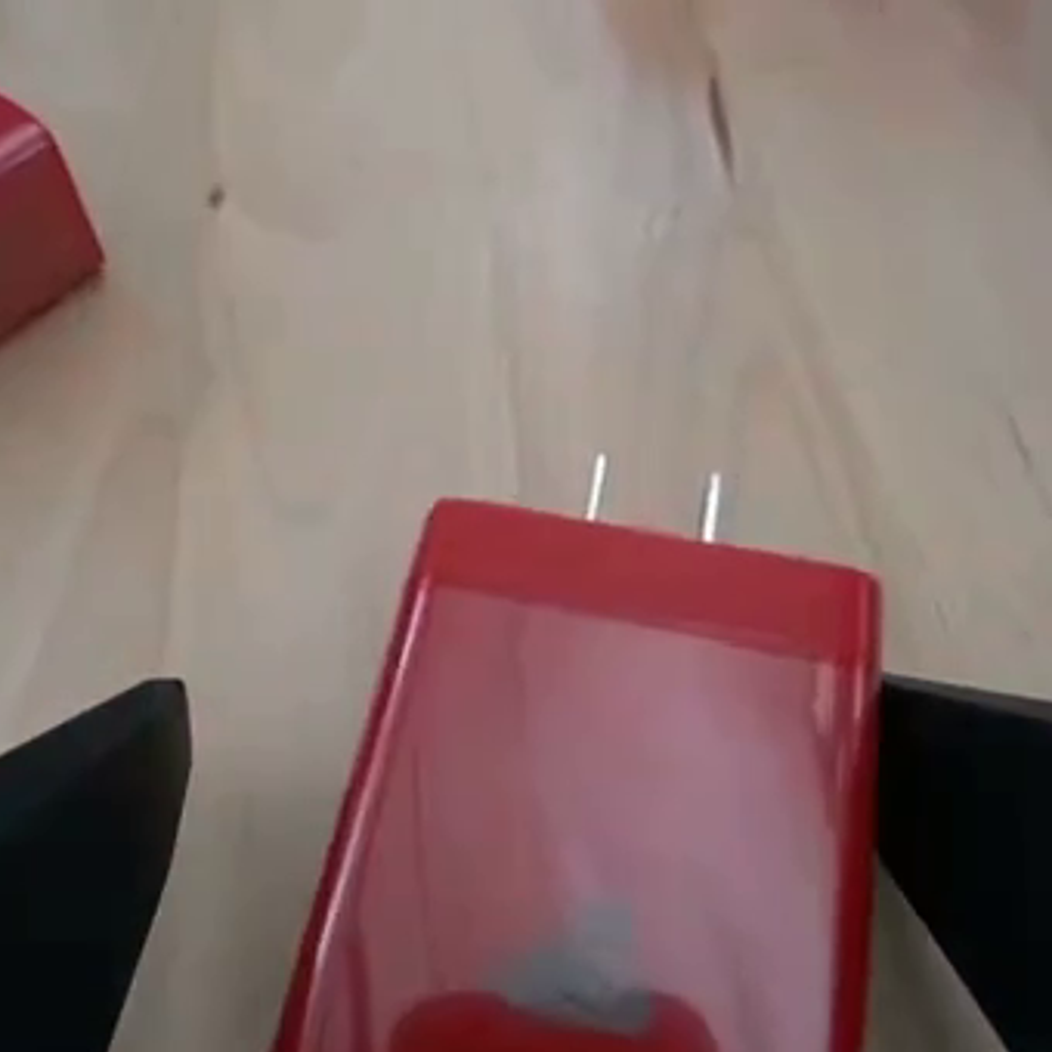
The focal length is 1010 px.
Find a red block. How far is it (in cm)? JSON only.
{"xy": [595, 914], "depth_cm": 8.2}
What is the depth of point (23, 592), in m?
0.13
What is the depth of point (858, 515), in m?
0.13
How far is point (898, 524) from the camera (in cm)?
12.9
